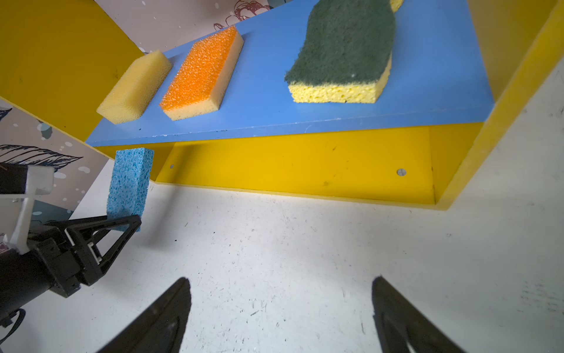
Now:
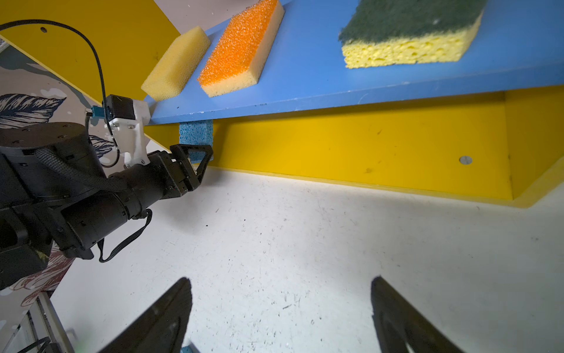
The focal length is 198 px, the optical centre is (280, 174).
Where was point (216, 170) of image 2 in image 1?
[183, 187]
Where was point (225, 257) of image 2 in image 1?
[195, 270]
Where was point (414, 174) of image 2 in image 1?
[362, 185]
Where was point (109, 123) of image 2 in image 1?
moved
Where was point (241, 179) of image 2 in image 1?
[209, 193]
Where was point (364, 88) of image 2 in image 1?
[307, 120]
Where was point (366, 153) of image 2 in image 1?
[323, 166]
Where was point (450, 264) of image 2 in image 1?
[389, 261]
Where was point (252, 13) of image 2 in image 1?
[213, 42]
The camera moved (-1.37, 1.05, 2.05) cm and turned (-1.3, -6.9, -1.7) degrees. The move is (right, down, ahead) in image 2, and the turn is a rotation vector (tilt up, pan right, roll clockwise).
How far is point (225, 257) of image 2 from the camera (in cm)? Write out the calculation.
In image 1: (195, 270)
Lens distortion: small, but non-square pixels can throw off triangulation
Estimated depth ≈ 29.5 cm
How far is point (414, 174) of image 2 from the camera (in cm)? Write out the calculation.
In image 1: (362, 185)
Lens distortion: small
With the camera's turn undone = (362, 185) rotated by (1.3, 6.9, 1.7) degrees = (391, 184)
Parallax in x = 391 - 414 = -23 px
Pixels from centre = 391 - 280 = 111 px
Depth = (focal length × move right - pixels from centre × move ahead) / parallax = (198 × (-1.37) - 111 × 2.05) / (-23) = (-271.26 - 227.55) / (-23) = -498.81 / (-23) = 21.7 cm
